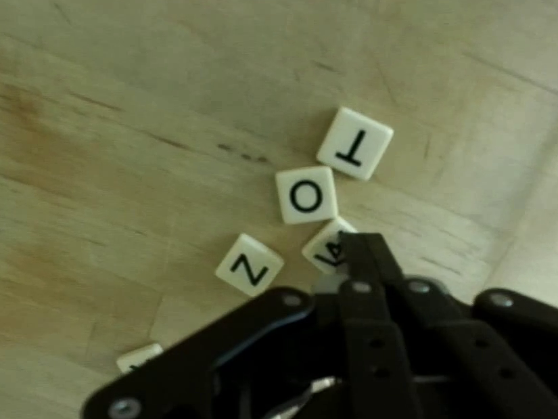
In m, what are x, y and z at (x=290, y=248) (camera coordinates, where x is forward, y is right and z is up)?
(0.177, 0.004, -0.014)

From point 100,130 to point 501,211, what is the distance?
0.14m

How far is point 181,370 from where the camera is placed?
0.09 metres

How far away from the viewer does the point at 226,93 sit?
0.519 ft

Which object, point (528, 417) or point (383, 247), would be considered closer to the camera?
point (528, 417)

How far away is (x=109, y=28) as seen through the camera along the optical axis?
0.15m

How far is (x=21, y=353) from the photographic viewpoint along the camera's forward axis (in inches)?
7.84

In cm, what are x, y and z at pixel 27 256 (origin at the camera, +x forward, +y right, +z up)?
(18.3, -9.4, -1.8)

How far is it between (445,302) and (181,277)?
0.10 m

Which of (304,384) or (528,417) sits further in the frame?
(304,384)

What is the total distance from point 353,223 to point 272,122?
45 millimetres

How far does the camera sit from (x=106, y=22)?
15.2 centimetres

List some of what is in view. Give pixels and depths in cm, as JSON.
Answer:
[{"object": "likely new tile", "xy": [322, 246], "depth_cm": 17.6}]

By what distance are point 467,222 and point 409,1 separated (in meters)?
0.07

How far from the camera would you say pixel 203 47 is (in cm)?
15.3

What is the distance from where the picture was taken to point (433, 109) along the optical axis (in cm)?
15.8

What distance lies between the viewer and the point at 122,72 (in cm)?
15.7
